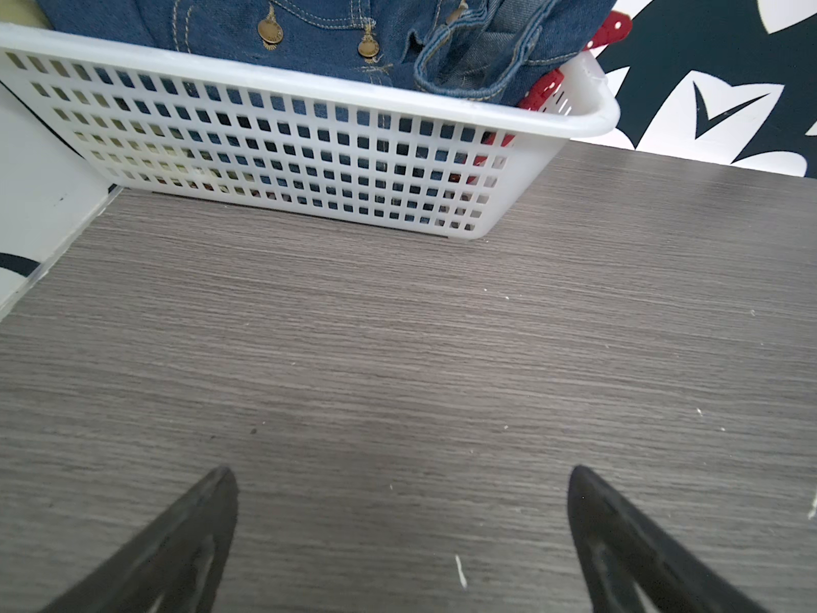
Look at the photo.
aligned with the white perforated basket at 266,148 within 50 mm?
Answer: no
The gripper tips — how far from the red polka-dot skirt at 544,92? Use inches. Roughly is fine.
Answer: 9
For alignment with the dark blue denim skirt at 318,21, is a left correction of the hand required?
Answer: yes
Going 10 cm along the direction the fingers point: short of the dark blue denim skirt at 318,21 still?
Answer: yes
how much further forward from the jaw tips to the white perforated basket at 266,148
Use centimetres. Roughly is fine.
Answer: 16
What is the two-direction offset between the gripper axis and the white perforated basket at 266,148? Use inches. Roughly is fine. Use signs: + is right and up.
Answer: (-3, 3)
